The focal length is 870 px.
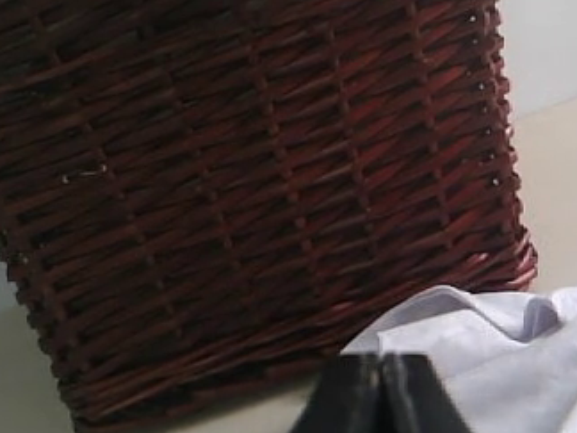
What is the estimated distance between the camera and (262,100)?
0.419m

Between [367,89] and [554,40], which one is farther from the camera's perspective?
[554,40]

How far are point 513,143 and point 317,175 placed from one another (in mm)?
289

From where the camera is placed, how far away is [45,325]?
466mm

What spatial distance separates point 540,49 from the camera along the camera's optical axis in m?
0.687

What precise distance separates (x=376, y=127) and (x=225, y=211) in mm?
87

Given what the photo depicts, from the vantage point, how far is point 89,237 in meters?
0.444

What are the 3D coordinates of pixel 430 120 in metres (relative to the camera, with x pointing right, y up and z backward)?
(0.072, 0.049, -0.440)

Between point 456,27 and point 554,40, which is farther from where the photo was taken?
point 554,40

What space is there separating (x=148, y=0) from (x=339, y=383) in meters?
0.319

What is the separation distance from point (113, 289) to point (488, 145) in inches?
8.18

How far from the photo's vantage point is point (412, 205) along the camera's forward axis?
0.460 metres

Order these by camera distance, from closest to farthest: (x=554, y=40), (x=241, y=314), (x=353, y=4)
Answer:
1. (x=353, y=4)
2. (x=241, y=314)
3. (x=554, y=40)

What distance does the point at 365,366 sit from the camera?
0.360 ft

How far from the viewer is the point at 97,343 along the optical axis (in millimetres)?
471

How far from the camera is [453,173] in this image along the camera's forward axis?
1.500 ft

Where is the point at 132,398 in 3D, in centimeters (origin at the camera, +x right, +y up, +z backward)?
(-8.2, -9.7, -48.6)

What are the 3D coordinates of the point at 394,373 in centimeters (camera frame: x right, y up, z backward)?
(1.3, -1.9, -10.7)

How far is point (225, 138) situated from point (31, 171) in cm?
9.1

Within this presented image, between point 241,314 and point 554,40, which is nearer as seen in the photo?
point 241,314

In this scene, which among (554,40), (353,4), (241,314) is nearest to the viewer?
(353,4)

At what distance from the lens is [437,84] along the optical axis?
0.432 metres
